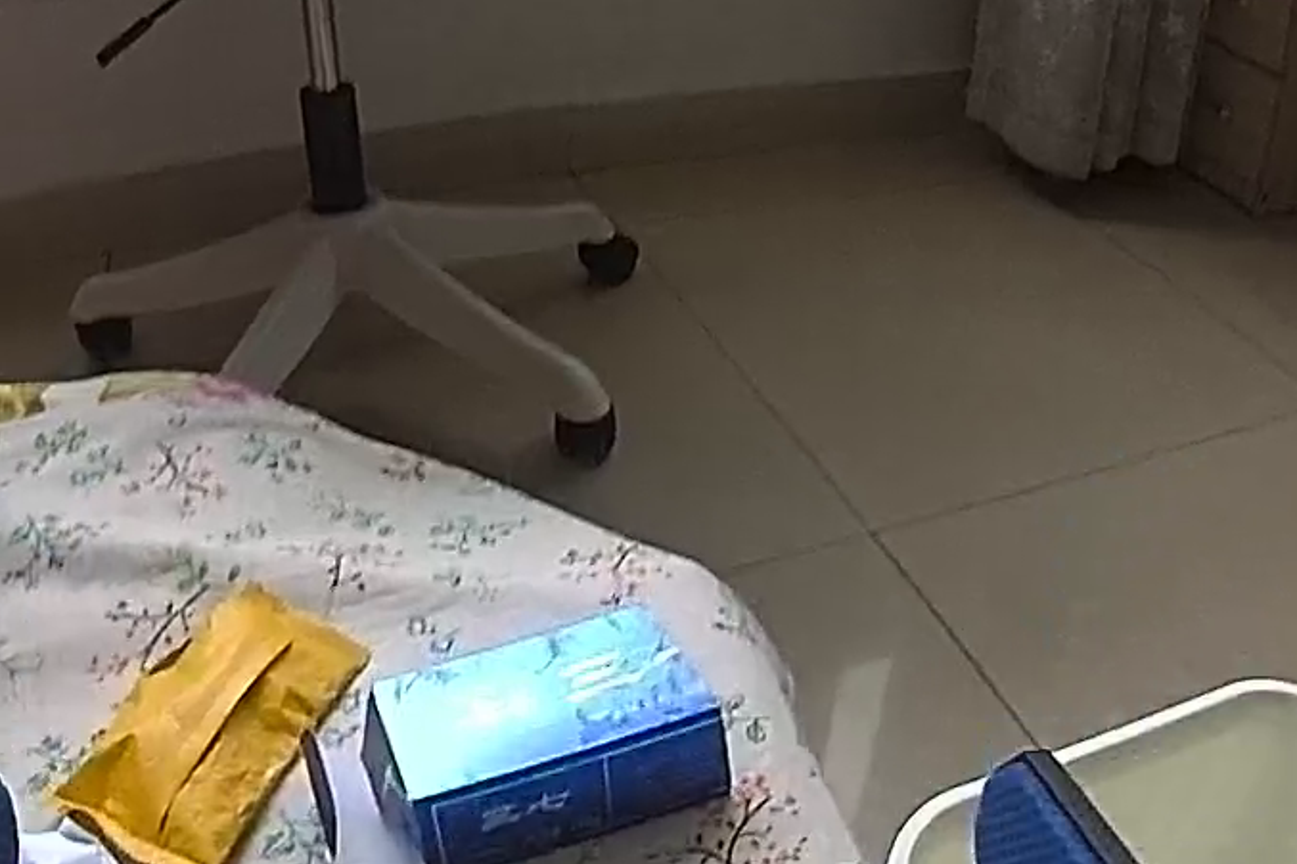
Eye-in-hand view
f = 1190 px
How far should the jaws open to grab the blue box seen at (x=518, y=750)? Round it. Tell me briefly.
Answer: Maybe 7 cm.
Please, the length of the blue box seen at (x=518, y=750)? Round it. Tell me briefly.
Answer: Looks like 11 cm.
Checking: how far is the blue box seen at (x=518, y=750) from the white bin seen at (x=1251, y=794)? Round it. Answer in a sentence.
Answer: My estimate is 32 cm.
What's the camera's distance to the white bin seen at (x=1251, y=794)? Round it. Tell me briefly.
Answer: 41 cm from the camera.
